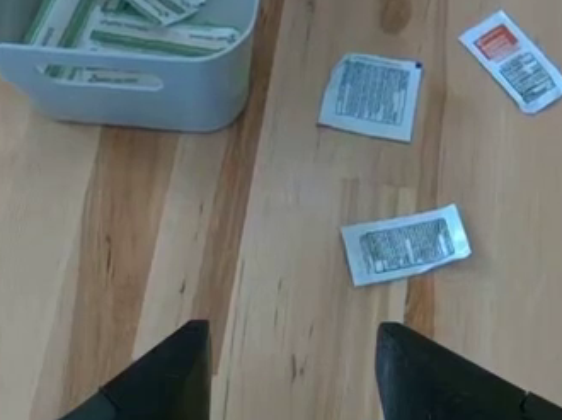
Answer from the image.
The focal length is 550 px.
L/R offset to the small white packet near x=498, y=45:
right: 13.0 cm
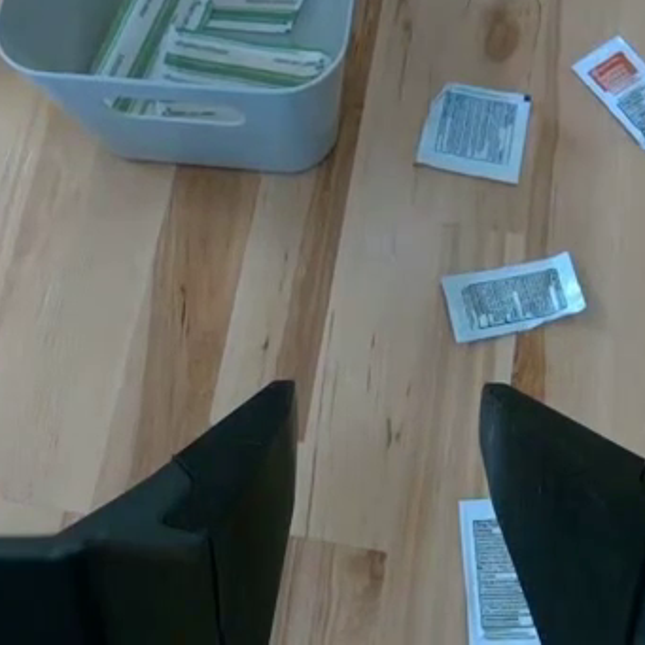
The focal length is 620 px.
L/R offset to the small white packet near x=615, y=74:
right: 13.0 cm
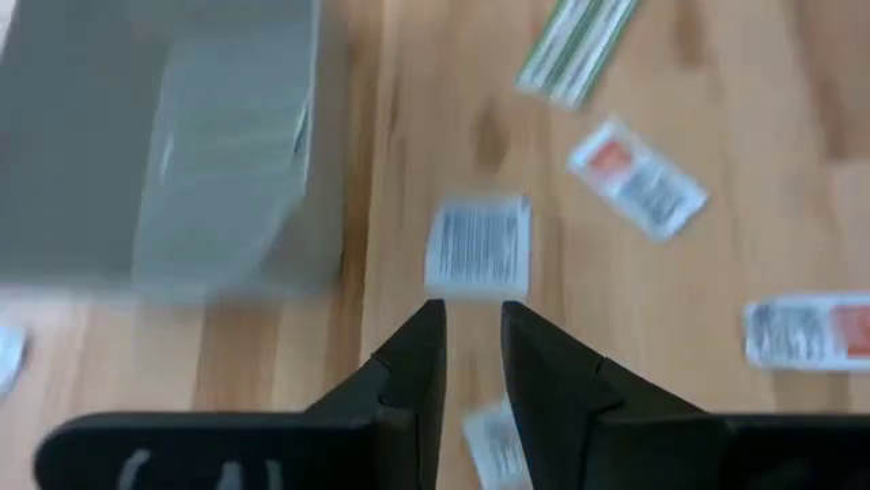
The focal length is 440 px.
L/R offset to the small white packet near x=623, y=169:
right: 8.2 cm
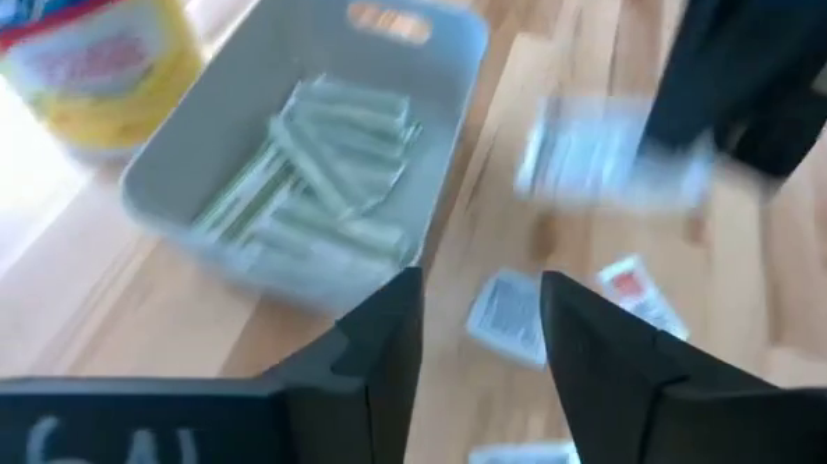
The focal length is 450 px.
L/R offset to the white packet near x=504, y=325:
right: 2.2 cm
